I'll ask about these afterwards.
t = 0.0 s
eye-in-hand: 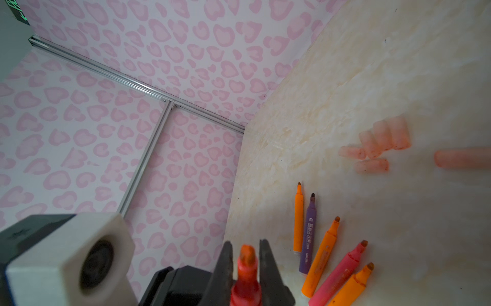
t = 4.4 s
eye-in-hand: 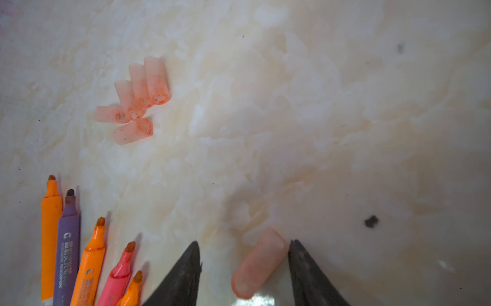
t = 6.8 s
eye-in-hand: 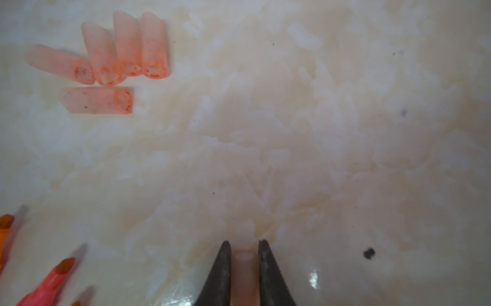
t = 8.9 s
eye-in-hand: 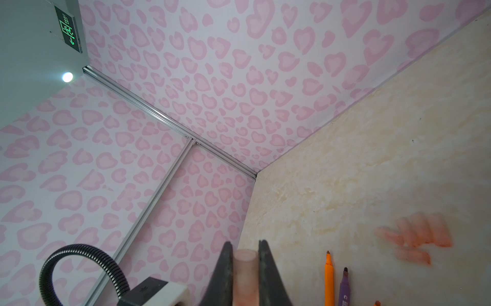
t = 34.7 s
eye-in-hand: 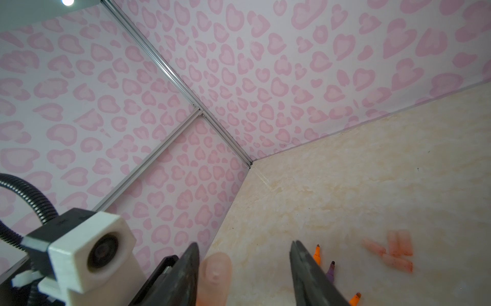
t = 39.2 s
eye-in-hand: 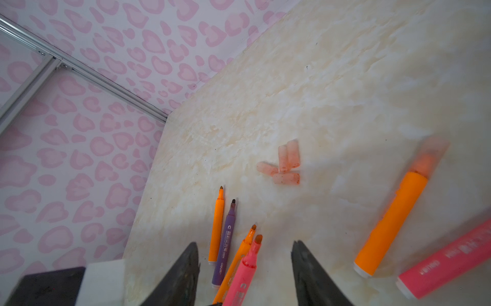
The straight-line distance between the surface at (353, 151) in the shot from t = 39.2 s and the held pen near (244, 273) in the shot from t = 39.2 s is 6.8 in.
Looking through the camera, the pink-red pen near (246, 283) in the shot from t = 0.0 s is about 3.1 in away.
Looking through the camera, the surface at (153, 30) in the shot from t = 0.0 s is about 23.8 in away.
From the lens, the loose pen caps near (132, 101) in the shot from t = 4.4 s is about 6.0 in away.
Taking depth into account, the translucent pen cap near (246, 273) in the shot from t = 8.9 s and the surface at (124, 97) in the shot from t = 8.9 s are 39.4 in apart.
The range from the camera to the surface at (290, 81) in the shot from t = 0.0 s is 22.0 in.
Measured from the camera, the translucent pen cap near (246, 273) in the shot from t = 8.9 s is 3.2 in away.
